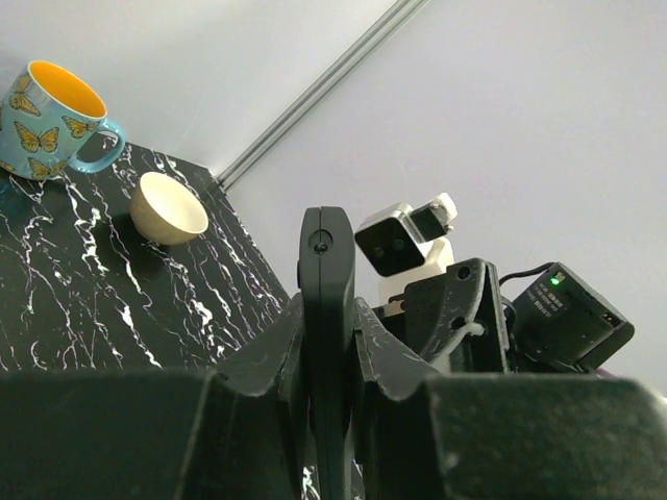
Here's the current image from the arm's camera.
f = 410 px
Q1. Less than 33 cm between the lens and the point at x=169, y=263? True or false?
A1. false

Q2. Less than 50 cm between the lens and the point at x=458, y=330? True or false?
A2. true

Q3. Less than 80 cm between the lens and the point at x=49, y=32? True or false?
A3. true

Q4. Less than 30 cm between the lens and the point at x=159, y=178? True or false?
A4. false

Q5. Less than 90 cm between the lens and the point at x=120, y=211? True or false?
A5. true

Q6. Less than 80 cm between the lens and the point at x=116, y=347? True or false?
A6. true

